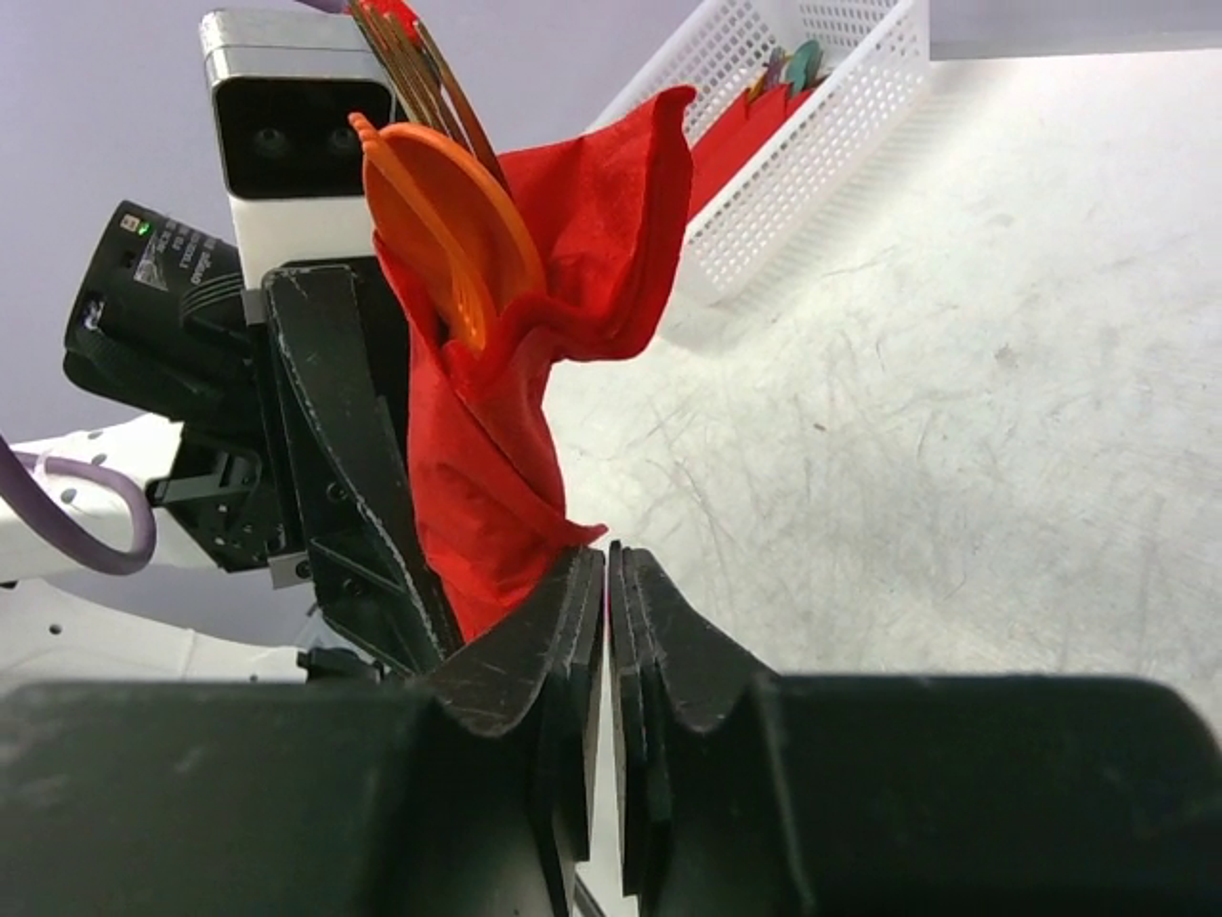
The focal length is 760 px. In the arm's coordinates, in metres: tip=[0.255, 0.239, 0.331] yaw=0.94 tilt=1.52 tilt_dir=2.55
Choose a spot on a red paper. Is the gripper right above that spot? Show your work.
Red paper: pixel (600, 199)
Spot straight below the gripper: (592, 550)
Offset right in the image: about 0.036 m
Offset up in the image: about 0.034 m
Image right, in the arm's axes = (cos(yaw), sin(yaw)) = (cos(0.94), sin(0.94)) = (0.590, 0.808)
Image up, in the arm's axes = (-sin(yaw), cos(yaw)) = (-0.808, 0.590)
Move = offset right * image right + offset up * image up = 0.036 * (0.590, 0.808) + 0.034 * (-0.808, 0.590) = (-0.006, 0.049) m
Goal = tip + move = (0.255, 0.239) + (-0.006, 0.049) = (0.249, 0.288) m
Length of the move = sqrt((-0.006)^2 + 0.049^2) = 0.049 m
Lined up (within 0.02 m)? 0.049 >= 0.02, so no
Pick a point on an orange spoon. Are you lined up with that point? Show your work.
Orange spoon: pixel (447, 218)
Spot straight below the gripper: (592, 550)
Offset right in the image: about 0.014 m (measured in the arm's xy plane; from this camera angle, the point appears left of the landing spot)
Offset up in the image: about 0.034 m
Image right, in the arm's axes = (cos(yaw), sin(yaw)) = (cos(0.94), sin(0.94)) = (0.590, 0.808)
Image up, in the arm's axes = (-sin(yaw), cos(yaw)) = (-0.808, 0.590)
Move = offset right * image right + offset up * image up = 0.014 * (0.590, 0.808) + 0.034 * (-0.808, 0.590) = (-0.019, 0.031) m
Goal = tip + move = (0.255, 0.239) + (-0.019, 0.031) = (0.236, 0.270) m
Length of the move = sqrt((-0.019)^2 + 0.031^2) = 0.036 m
Lined up (within 0.02 m)? 0.036 >= 0.02, so no
